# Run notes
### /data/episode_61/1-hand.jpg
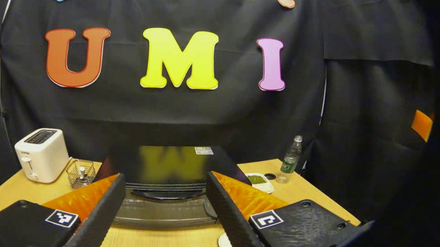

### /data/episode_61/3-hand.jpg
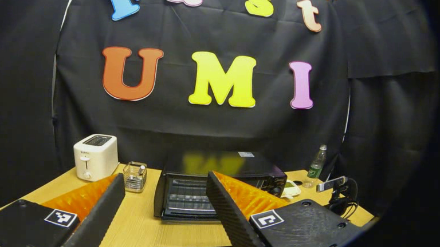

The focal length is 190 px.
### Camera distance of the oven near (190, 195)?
It's 0.524 m away.

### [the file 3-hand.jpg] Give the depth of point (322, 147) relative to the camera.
It's about 0.641 m away.

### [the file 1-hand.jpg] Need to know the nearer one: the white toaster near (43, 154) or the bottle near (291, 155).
The white toaster, I think.

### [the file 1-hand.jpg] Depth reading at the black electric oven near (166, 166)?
Roughly 0.370 m.

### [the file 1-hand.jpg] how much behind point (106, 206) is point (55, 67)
0.380 m more distance.

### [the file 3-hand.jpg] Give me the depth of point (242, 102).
Roughly 0.857 m.

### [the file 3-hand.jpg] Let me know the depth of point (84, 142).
Point (84, 142) sits about 0.504 m away.

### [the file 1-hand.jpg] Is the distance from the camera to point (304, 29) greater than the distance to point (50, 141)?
yes

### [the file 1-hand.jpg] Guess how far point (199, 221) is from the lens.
The depth is 0.382 m.

